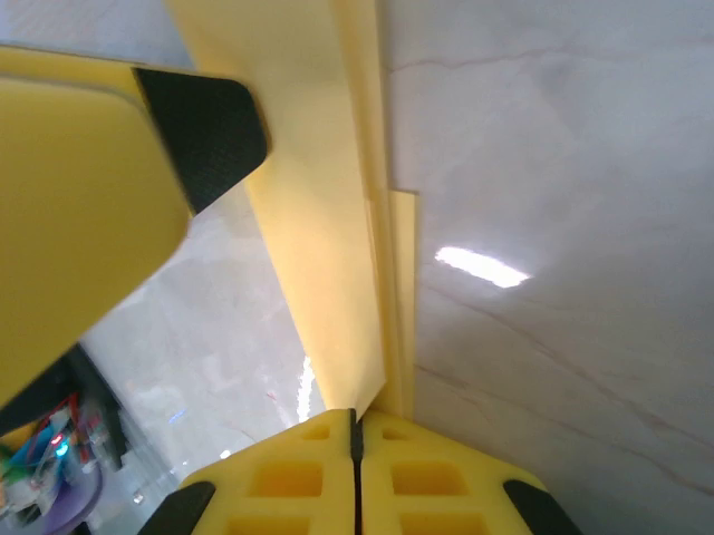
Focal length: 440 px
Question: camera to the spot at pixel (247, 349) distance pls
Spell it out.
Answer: Thirteen centimetres.

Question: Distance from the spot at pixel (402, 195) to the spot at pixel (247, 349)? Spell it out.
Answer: Eight centimetres.

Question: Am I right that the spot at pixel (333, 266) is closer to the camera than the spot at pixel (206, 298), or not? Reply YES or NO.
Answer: YES.

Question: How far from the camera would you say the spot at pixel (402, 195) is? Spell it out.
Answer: Seven centimetres.

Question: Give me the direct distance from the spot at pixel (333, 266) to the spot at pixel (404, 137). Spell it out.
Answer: Three centimetres.

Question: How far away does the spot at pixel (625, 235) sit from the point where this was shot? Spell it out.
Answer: Five centimetres.

